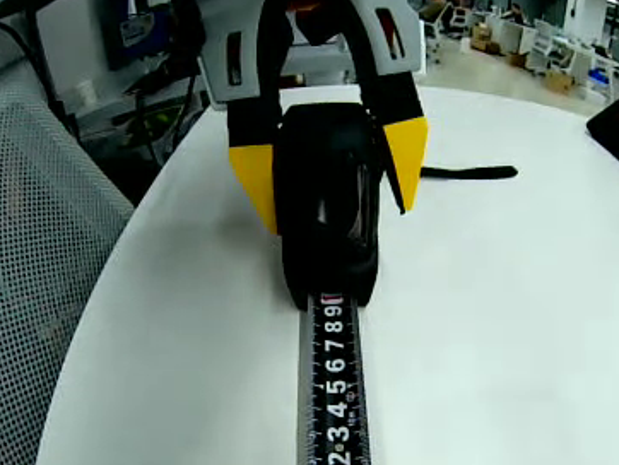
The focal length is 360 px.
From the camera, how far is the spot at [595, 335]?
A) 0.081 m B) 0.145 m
B) 0.145 m
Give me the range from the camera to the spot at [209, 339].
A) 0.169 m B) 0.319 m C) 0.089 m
A) 0.169 m
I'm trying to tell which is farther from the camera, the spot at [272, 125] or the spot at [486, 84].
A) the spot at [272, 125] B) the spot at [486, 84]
B) the spot at [486, 84]
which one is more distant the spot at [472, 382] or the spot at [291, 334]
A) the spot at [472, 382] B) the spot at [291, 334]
B) the spot at [291, 334]
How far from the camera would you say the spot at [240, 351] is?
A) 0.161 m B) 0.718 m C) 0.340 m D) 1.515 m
A) 0.161 m
